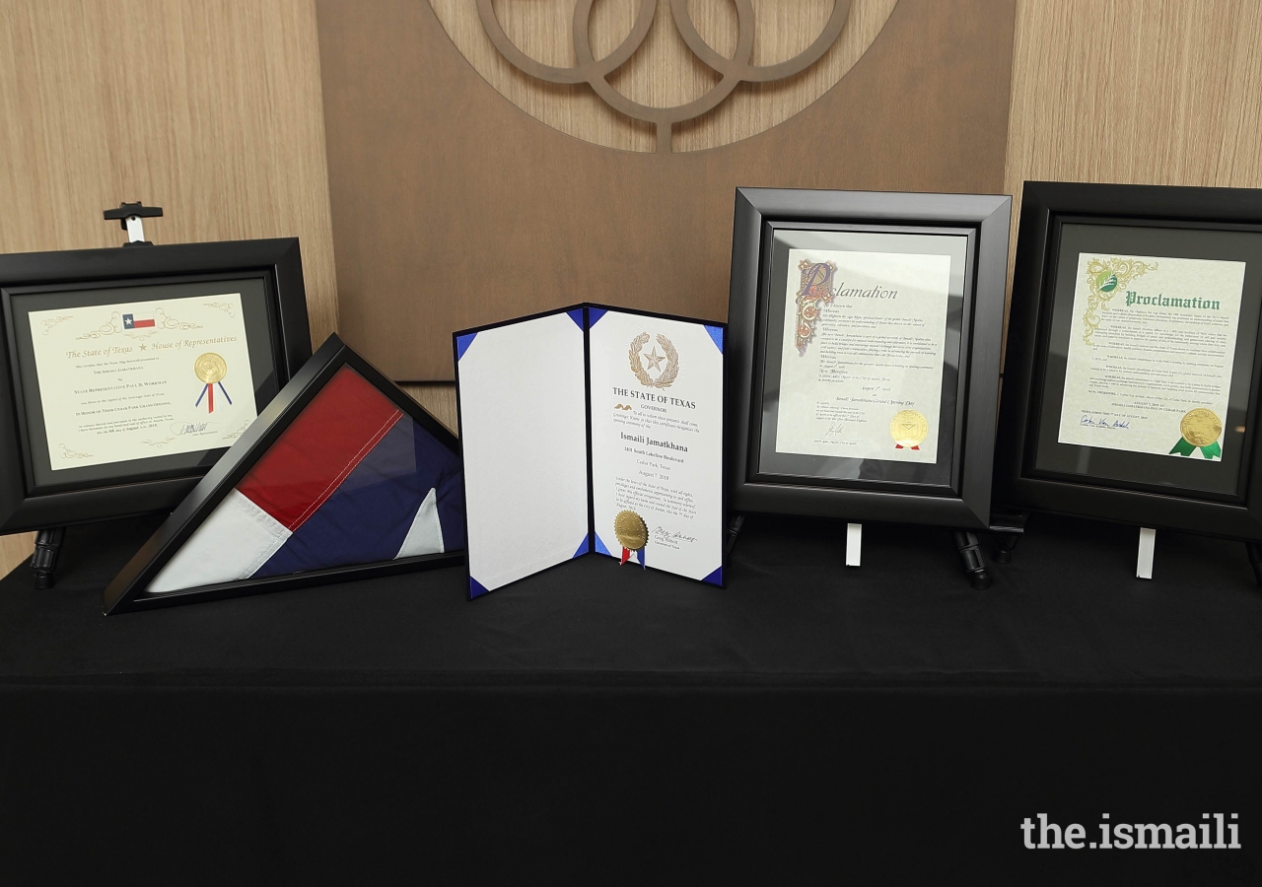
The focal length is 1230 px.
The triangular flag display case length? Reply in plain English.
A ruler laid along the triangular flag display case would read about 0.41m.
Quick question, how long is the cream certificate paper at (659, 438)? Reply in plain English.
Based on the photo, the length of the cream certificate paper at (659, 438) is estimated at 0.28m.
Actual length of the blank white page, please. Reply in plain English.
End to end, the blank white page spans about 0.28m.
